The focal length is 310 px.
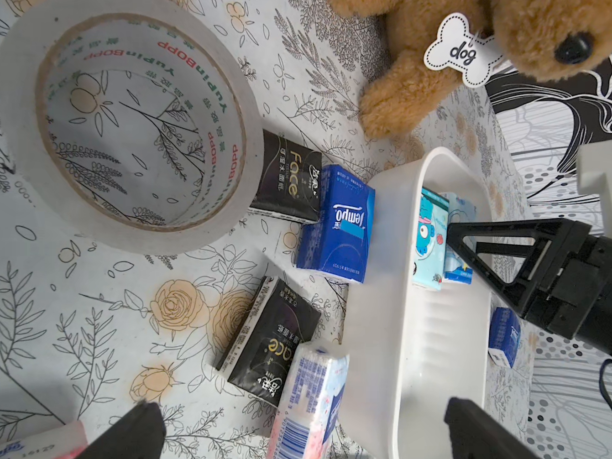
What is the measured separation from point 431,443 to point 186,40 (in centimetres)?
34.0

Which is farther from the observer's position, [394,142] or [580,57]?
[394,142]

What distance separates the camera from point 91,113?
147mm

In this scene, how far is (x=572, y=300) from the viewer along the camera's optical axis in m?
0.216

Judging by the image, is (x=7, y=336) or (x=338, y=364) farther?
(x=338, y=364)

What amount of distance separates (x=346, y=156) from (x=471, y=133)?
0.985 ft

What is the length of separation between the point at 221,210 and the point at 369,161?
0.192 meters

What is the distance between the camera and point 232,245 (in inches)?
7.67

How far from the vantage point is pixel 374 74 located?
0.307 meters

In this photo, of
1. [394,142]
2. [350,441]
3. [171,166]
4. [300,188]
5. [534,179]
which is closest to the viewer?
[171,166]

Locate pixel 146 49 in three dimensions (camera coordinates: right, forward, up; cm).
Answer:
(-7.4, 14.2, 7.7)

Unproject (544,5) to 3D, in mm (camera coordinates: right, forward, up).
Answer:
(132, 178, 116)

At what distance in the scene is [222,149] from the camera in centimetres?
17.0

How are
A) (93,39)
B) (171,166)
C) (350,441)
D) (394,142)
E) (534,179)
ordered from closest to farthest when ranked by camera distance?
(93,39), (171,166), (350,441), (394,142), (534,179)

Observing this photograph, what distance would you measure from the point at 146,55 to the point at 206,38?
0.102 feet

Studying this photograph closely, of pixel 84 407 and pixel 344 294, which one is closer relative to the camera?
pixel 84 407

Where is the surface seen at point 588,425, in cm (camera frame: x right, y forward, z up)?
(59.5, 65.2, -38.7)

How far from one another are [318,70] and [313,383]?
21.9 cm

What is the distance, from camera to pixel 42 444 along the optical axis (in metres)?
0.116

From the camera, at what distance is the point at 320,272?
8.41 inches

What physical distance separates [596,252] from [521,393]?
552 millimetres

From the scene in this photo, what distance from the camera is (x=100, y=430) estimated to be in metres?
0.143

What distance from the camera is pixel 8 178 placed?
125mm
